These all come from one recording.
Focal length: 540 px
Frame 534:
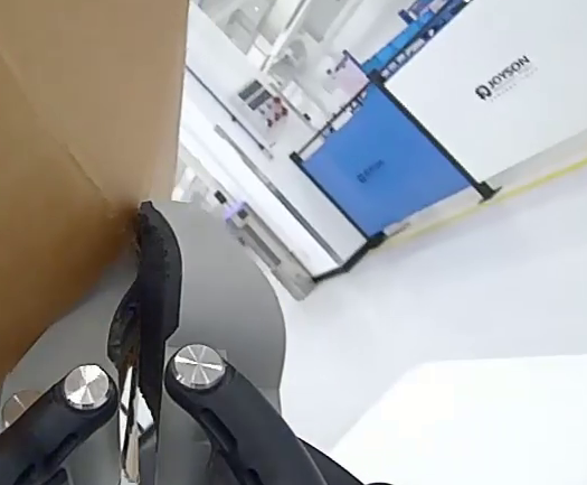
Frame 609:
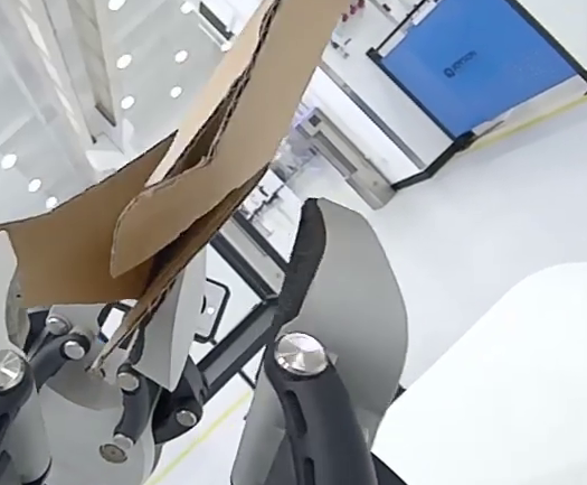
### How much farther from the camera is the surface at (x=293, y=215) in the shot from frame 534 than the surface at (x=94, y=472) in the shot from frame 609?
3.82 meters

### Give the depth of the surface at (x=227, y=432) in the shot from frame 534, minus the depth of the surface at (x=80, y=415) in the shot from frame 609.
-0.10 meters

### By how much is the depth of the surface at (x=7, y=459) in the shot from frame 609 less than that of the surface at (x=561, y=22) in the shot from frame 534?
2.75 meters

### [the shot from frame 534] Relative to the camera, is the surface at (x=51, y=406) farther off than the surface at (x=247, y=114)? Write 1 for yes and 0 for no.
0

